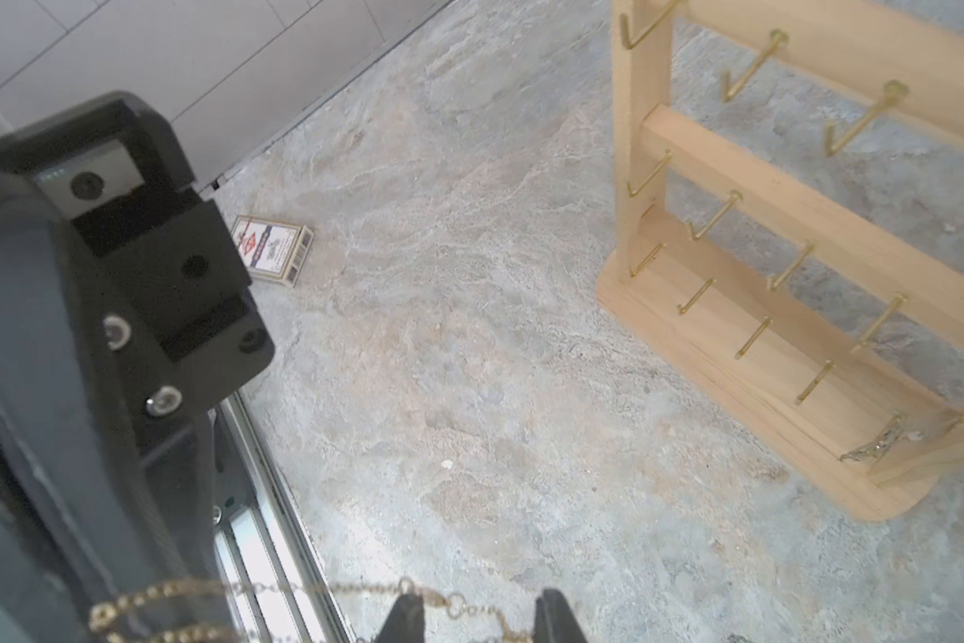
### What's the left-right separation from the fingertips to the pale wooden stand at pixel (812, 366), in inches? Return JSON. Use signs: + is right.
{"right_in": 8}

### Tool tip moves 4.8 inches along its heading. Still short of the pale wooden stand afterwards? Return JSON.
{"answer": true}

